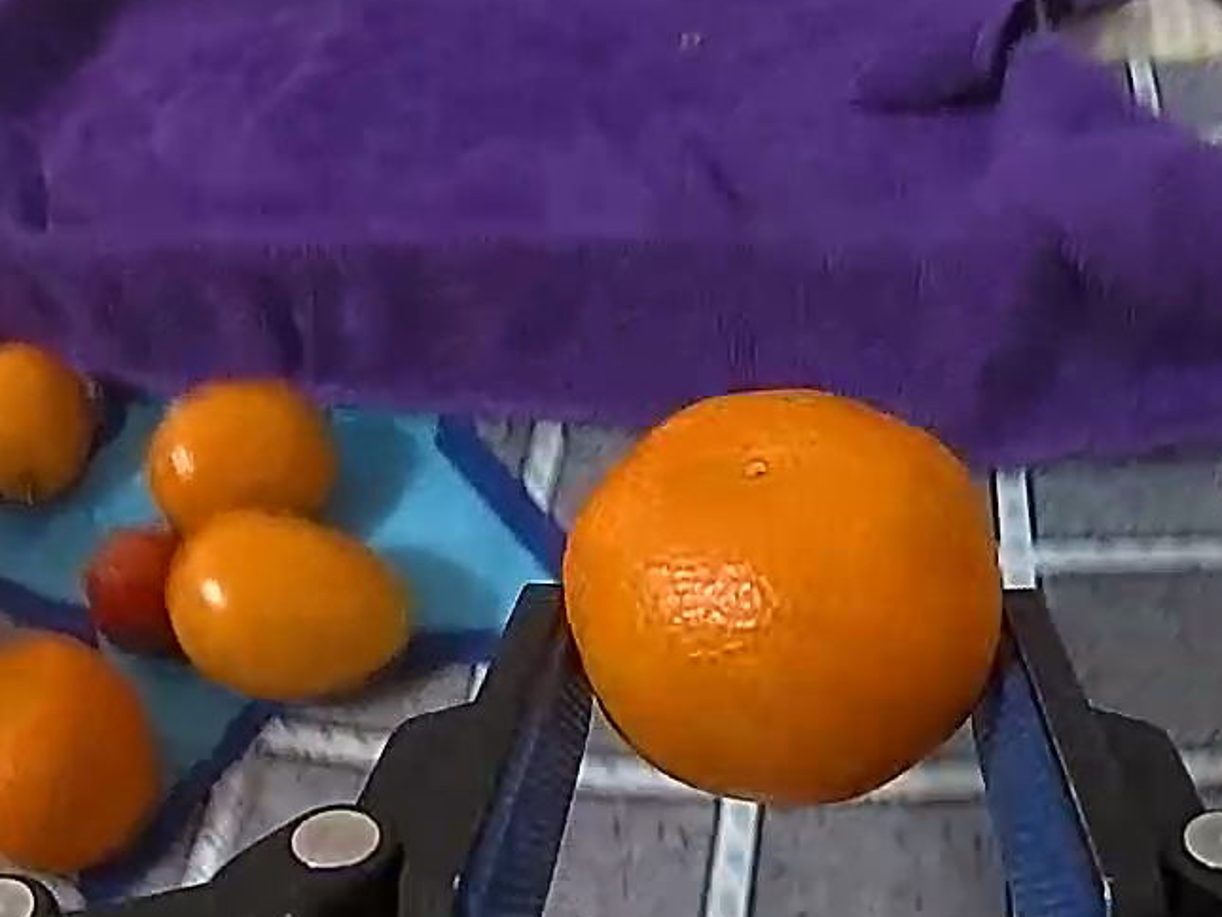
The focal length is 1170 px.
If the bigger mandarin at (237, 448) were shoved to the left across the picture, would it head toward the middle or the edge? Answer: the edge
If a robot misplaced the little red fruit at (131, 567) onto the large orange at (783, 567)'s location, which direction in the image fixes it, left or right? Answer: left
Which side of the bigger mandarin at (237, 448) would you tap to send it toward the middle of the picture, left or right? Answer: left
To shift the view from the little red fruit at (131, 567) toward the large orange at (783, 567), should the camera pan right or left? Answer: right
